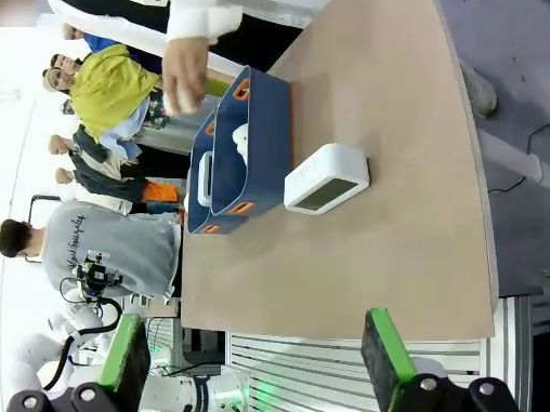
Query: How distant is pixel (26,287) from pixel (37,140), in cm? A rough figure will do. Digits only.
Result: 191
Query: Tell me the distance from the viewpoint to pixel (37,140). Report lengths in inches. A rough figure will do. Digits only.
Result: 175
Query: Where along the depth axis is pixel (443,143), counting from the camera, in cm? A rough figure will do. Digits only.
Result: 41
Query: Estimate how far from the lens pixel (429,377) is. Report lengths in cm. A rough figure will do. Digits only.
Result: 10
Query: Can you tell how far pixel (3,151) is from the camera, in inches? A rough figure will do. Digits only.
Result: 161
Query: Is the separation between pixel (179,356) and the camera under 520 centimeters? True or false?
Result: True.
